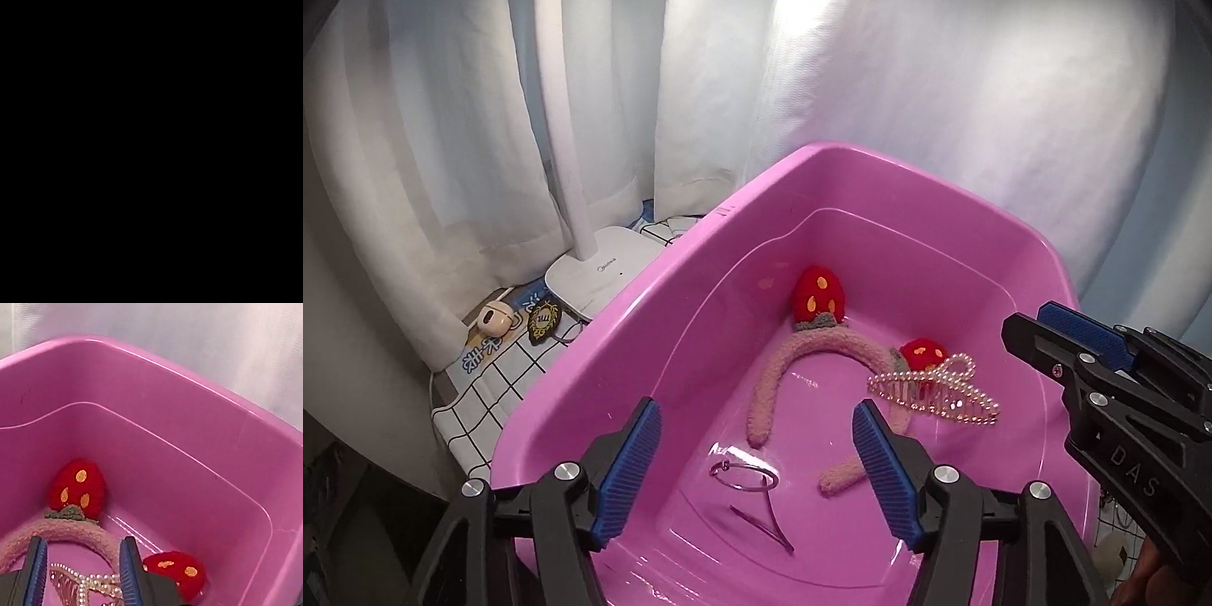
1. Guess how far the fuzzy pink headband near <81, 531> is from the lens. I need it in inches. A rough figure will do. Reply in plain English.
The depth is 13 inches.
2. Now determine: the pink plastic tub near <293, 534> or the surface at <42, 353>, which is farther from the camera? Reply in plain English.
Probably the surface at <42, 353>.
3. Camera-to-surface at <262, 307> range, in inches? A rough figure will do. Reply in plain English.
The surface at <262, 307> sits about 9 inches away.
4. I'm wondering how far the pink plastic tub near <293, 534> is from the fuzzy pink headband near <81, 531>. I need it in inches. A rough figure will do. Reply in plain English.
About 9 inches apart.
